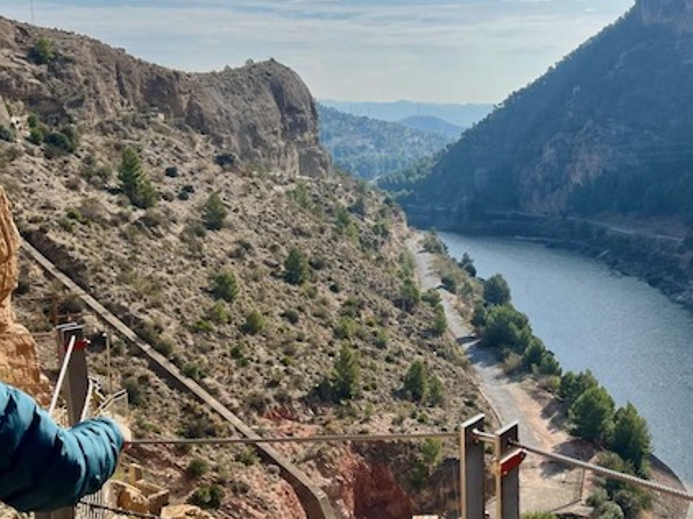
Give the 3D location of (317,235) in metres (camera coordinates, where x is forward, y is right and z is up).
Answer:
(34.23, -0.98, 0.85)

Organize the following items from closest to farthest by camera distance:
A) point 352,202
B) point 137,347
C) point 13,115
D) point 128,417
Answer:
point 128,417 → point 137,347 → point 13,115 → point 352,202

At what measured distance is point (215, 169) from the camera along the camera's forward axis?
3337cm

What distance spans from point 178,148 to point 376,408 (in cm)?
1481

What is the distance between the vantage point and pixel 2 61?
100ft

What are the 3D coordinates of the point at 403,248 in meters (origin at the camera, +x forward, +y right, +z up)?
(56.28, 3.41, 0.63)

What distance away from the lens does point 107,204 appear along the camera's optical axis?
24741 mm

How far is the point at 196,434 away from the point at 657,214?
54.7 metres

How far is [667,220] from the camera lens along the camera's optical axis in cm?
6380

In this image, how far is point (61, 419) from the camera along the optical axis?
419 centimetres

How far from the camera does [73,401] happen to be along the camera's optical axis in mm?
3215

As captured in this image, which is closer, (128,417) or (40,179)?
(128,417)

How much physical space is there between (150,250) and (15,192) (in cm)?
327

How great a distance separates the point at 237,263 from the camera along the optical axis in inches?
1038

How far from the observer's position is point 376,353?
26365mm

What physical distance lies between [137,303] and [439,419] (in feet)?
26.7

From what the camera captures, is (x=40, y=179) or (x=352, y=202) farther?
(x=352, y=202)

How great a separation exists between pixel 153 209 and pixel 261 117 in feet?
88.1

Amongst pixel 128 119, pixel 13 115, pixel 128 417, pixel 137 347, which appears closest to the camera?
pixel 128 417

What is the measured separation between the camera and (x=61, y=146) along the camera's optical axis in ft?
87.6

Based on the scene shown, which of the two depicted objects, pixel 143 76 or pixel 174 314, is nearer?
pixel 174 314

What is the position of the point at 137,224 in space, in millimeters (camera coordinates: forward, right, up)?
(24437, -5152, 883)

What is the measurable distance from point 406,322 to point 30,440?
30586 mm
